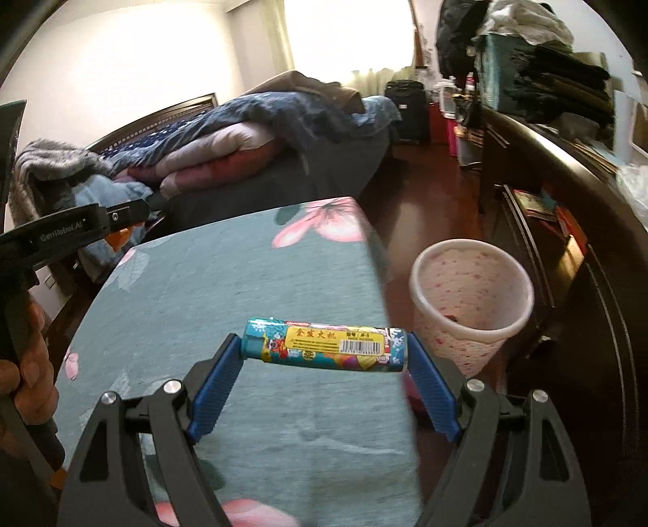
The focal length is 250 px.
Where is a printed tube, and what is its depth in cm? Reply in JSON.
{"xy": [326, 349], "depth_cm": 10.6}
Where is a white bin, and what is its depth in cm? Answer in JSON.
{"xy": [470, 300], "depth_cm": 48.9}
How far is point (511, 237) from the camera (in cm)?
63.3
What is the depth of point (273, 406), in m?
0.19
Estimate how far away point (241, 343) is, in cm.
10.3
